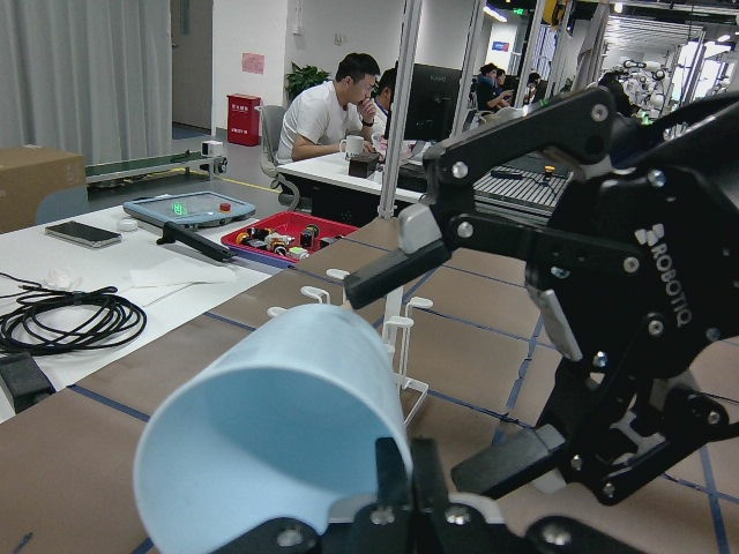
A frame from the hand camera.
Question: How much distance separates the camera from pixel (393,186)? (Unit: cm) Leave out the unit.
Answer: 135.9

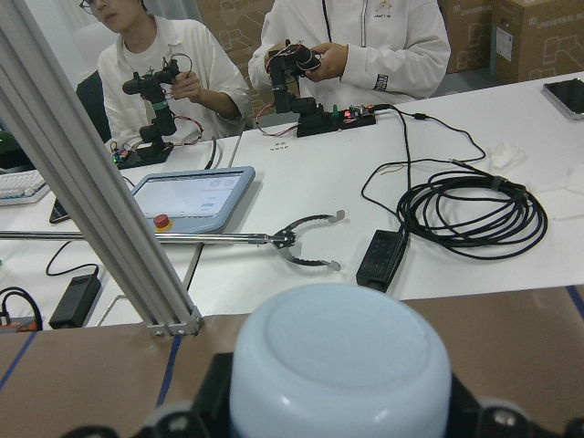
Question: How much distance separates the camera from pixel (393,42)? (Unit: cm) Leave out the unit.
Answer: 125.4

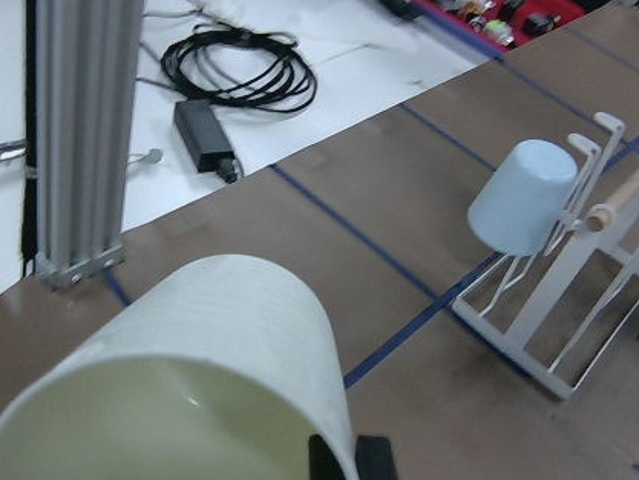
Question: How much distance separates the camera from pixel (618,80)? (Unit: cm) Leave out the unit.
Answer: 118.9

